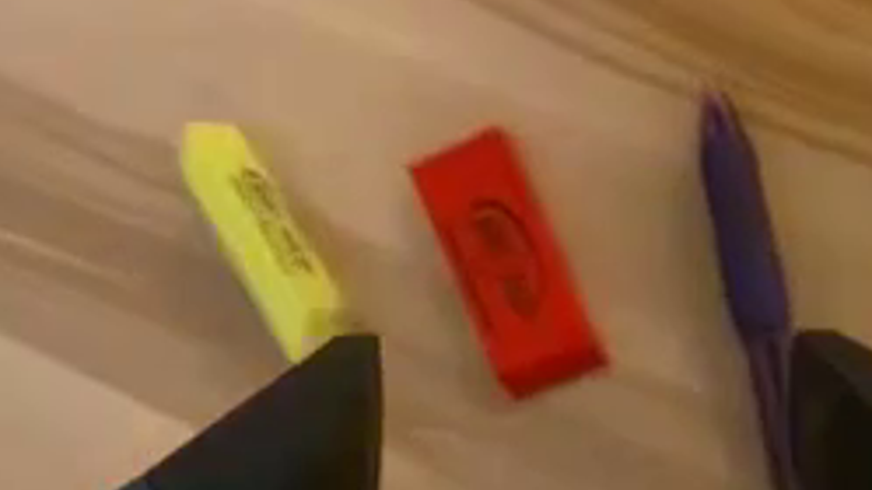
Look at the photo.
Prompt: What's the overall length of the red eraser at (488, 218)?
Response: around 48 millimetres

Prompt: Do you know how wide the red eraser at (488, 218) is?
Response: I'd say 20 millimetres.

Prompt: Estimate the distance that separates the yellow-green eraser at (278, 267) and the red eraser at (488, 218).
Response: Close to 43 millimetres.

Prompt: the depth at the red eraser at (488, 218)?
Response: Close to 216 millimetres.

